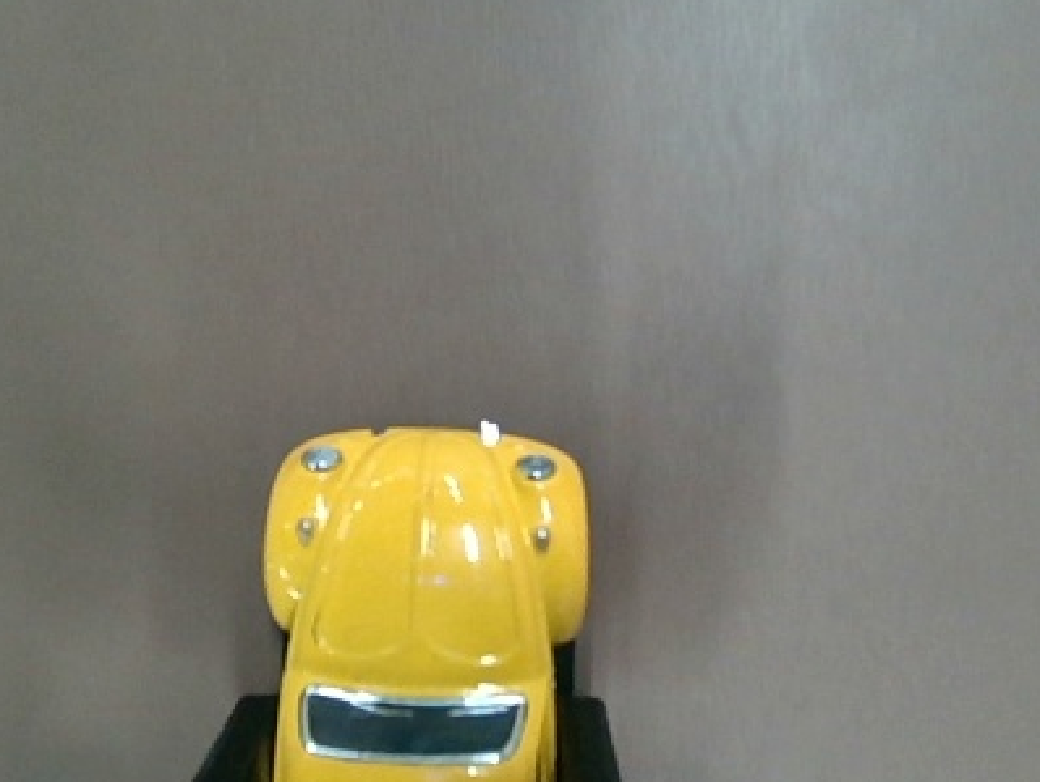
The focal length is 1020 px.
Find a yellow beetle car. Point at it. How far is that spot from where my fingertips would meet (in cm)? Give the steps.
Where the fingertips would meet: at (426, 754), depth ≈ 16.4 cm
Yellow beetle car: at (424, 550), depth ≈ 13.3 cm
Ahead = object depth − fingertip depth = 13.3 − 16.4 = -3.1 cm
Right of the fingertips ≈ 0.2 cm
Down from the fingertips ≈ -3.8 cm
Straight-line distance = √(ahead² + right² + down²) = √((-3.1)² + 0.2² + (-3.8)²) = 4.9 cm
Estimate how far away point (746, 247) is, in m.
0.152
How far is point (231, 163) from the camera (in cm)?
15.5
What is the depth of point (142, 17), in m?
0.155
